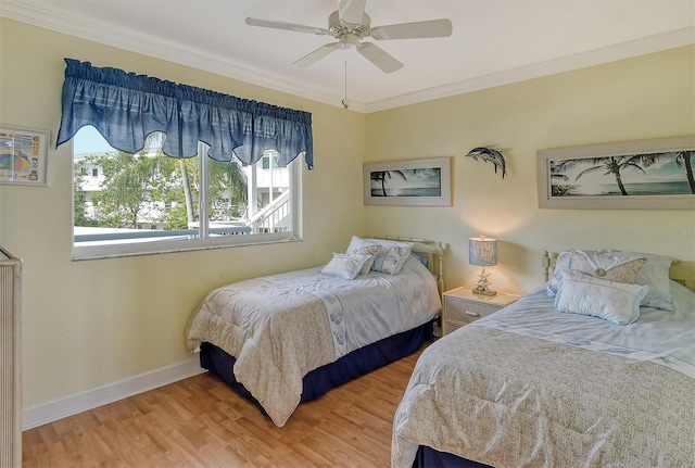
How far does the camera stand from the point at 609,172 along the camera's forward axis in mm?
2883

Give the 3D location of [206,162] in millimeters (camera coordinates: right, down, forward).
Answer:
(-1228, -626, 3232)

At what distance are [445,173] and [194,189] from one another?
7.91 feet

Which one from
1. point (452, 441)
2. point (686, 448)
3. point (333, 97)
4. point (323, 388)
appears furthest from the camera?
point (333, 97)

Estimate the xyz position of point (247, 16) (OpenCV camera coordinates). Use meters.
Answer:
(-0.65, -1.40, 2.38)

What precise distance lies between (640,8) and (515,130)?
1.21m

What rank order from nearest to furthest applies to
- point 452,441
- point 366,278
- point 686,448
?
1. point 686,448
2. point 452,441
3. point 366,278

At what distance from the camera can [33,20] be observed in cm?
229

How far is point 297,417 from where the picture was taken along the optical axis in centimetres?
242

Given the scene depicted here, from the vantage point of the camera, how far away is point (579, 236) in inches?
120

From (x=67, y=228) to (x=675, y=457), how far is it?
323cm

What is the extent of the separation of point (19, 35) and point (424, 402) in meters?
3.12

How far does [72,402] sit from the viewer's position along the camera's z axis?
2.47 meters

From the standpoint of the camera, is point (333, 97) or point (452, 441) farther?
point (333, 97)

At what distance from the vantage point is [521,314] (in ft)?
7.39

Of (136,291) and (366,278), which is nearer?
(136,291)

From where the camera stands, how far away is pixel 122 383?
2689 millimetres

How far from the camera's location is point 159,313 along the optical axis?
2.88 metres

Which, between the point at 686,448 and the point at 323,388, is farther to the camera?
the point at 323,388

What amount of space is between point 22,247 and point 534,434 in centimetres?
292

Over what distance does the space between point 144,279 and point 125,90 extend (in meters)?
1.37

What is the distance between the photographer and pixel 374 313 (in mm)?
2984

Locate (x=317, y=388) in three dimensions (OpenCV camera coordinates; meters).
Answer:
(-0.21, 1.10, 2.65)
